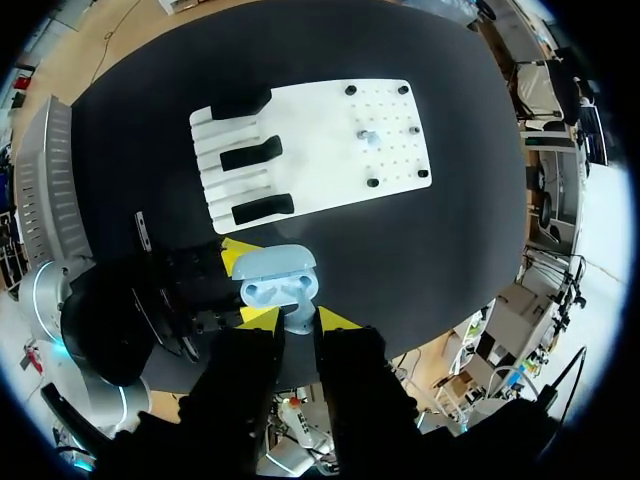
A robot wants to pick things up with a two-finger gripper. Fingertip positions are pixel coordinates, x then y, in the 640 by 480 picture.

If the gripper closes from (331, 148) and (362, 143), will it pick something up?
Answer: No

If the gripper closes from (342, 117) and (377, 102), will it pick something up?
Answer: No

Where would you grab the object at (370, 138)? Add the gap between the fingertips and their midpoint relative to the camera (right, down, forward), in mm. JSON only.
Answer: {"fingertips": [[359, 124], [375, 153]], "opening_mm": 39, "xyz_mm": [72, -112, 226]}

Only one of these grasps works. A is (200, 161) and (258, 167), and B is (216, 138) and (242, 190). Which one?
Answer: B

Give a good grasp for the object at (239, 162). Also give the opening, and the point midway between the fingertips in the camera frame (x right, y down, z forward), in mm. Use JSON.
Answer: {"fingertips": [[248, 138], [256, 174]], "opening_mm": 42, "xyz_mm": [-60, -84, 215]}

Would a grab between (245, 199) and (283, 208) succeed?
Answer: No

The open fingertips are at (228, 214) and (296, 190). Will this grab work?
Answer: Yes

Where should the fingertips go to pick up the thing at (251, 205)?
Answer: [[258, 188], [267, 225]]

